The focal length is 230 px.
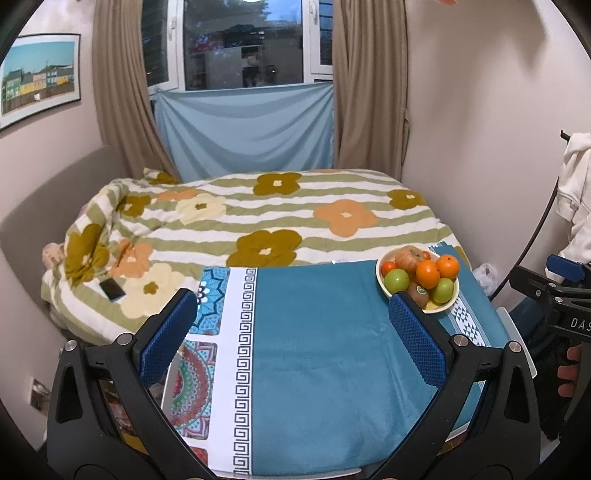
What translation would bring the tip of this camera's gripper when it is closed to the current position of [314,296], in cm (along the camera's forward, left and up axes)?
(31.2, -4.0, -10.7)

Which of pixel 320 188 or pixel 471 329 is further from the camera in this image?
pixel 320 188

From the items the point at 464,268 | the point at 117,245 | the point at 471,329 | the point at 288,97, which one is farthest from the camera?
the point at 288,97

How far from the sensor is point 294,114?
1486mm

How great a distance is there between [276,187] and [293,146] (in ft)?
1.761

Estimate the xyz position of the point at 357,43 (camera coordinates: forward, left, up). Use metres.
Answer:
(1.048, -0.394, 1.147)

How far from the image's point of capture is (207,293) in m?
0.443

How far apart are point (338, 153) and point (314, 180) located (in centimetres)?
45.2

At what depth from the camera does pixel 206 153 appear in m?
1.548

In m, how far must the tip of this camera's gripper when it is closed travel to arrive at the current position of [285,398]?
0.265

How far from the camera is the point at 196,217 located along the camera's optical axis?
1.020 metres

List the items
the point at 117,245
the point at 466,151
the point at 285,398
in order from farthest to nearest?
1. the point at 466,151
2. the point at 117,245
3. the point at 285,398

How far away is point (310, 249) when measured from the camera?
2.766 feet

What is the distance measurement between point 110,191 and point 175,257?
0.507 metres

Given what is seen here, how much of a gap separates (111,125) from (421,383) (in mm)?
2036

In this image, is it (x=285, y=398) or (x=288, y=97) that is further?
(x=288, y=97)

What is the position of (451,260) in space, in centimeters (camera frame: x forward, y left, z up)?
(39.9, -33.6, -7.3)

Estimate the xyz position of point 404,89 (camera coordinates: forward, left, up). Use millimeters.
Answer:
(1227, -758, 945)

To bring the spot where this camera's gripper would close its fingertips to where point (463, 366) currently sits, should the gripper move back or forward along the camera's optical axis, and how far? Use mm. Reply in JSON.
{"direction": "back", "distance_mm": 83}

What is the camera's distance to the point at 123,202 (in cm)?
102.9

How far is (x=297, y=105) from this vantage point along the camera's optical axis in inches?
57.16

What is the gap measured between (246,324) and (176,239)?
69.1 cm

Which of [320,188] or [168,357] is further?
[320,188]

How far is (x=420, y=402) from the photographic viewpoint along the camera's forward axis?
234 millimetres

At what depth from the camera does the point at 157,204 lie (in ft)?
3.521

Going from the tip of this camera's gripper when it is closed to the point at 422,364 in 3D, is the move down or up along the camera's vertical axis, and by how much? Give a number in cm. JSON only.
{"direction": "down", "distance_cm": 2.1}

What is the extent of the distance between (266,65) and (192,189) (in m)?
0.988
